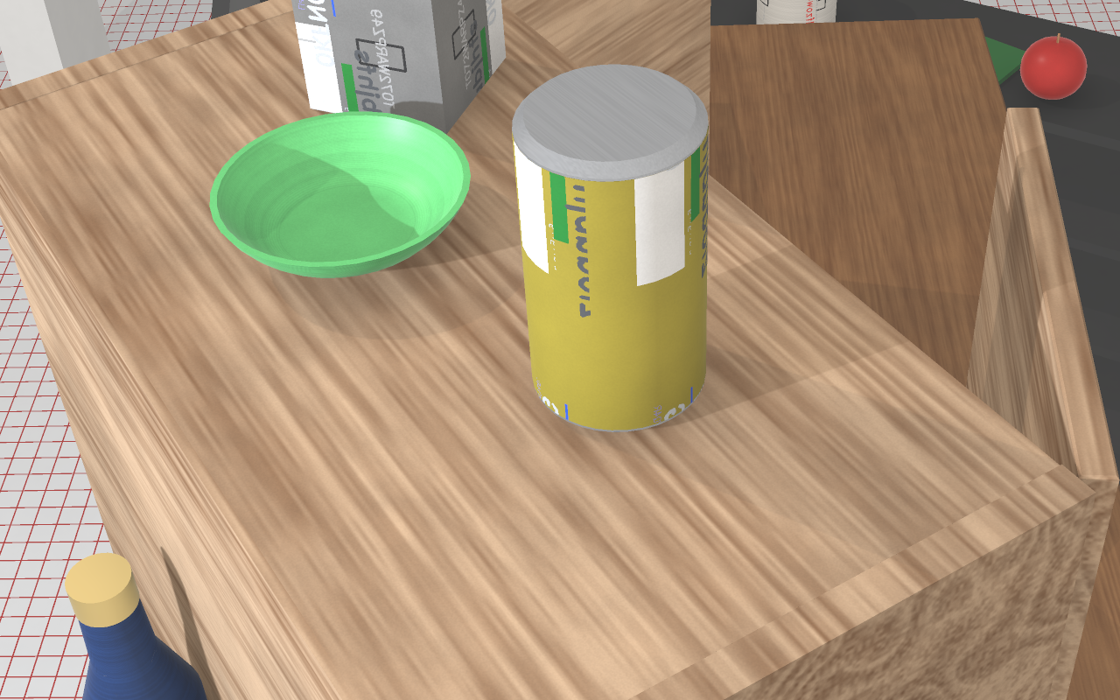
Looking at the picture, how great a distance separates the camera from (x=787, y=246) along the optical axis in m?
0.705

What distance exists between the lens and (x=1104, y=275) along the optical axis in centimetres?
195.7

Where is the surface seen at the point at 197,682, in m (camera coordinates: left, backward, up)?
(0.178, -0.833, -0.163)

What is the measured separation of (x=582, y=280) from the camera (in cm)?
57.7

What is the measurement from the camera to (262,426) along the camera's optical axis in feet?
2.099

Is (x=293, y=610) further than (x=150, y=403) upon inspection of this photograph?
No

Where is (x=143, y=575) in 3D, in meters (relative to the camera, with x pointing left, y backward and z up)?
(0.225, -0.920, -0.122)

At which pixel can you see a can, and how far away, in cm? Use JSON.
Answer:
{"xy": [614, 244], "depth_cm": 56.4}

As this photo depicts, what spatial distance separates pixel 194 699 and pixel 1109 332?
1332 mm

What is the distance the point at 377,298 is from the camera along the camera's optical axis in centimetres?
69.3

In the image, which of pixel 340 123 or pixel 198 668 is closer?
pixel 340 123

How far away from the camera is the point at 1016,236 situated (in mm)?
742

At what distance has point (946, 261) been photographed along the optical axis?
1.271 m

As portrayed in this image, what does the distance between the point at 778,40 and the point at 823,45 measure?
4.1 cm

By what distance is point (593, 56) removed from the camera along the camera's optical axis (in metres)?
1.051

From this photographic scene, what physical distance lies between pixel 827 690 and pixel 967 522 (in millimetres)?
76

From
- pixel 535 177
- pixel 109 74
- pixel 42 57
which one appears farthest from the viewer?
pixel 42 57

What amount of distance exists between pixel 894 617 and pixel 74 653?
1.762 m
